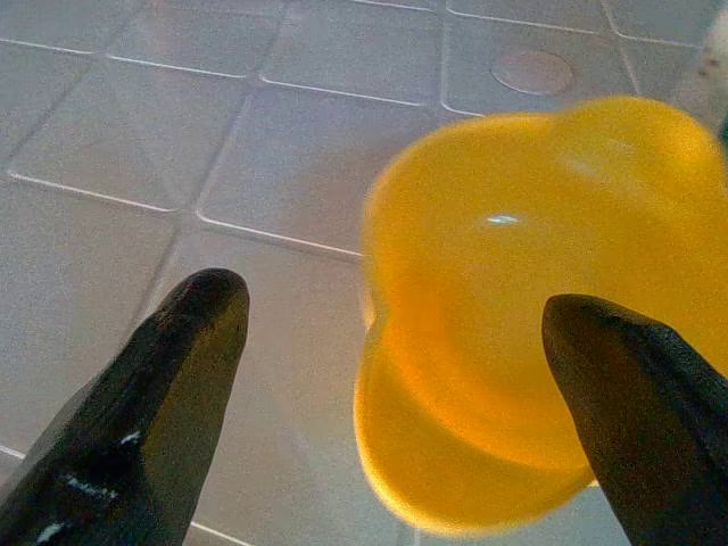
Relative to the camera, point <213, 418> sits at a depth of 8.2 centimeters.
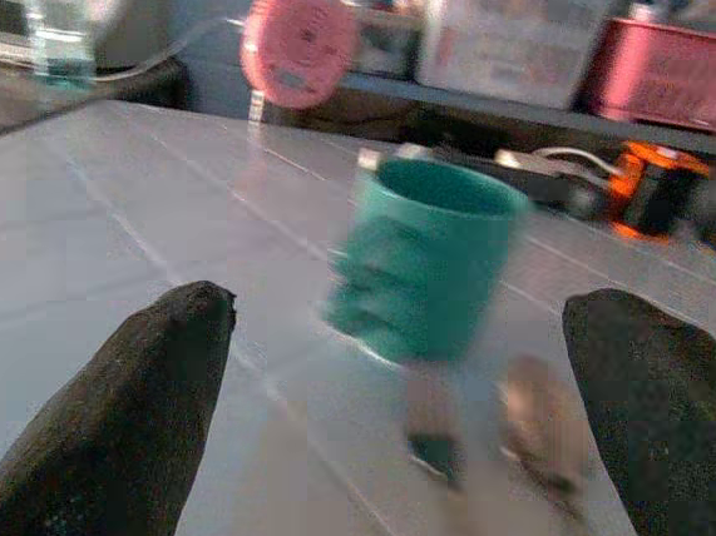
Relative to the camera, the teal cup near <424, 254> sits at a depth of 22.2 centimeters.
